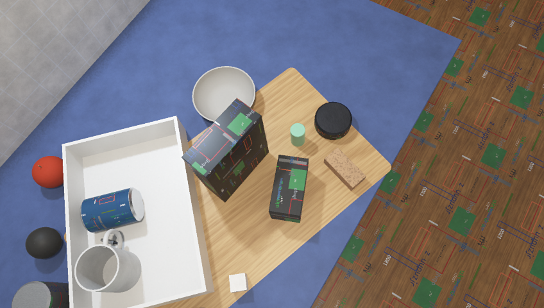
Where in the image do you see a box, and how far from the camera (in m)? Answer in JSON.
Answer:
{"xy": [344, 169], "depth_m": 0.836}

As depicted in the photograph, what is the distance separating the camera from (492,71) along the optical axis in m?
1.678

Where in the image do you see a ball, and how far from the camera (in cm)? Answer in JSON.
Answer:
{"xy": [43, 242], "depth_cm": 78.9}

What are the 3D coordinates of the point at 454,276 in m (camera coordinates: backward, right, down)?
(-1.395, 0.664, 0.444)

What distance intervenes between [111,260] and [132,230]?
7.4cm

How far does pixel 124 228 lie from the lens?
84.8 centimetres

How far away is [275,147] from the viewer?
89.5 cm

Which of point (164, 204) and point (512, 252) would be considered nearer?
point (164, 204)

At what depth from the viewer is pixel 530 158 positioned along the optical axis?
60.29 inches

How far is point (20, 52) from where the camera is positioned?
82.5 centimetres

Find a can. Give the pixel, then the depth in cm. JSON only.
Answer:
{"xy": [333, 120], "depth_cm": 87.1}

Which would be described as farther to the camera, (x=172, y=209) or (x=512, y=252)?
(x=512, y=252)

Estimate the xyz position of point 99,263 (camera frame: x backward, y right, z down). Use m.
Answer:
(-0.794, -0.358, 0.226)

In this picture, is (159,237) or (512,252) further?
(512,252)

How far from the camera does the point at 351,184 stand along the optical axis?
82.3 centimetres

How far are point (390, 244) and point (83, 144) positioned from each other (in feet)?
3.644

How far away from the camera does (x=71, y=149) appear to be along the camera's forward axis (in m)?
0.869

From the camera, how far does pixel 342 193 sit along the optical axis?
84.7cm

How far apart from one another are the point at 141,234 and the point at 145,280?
9.9 centimetres

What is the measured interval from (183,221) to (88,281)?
0.700ft
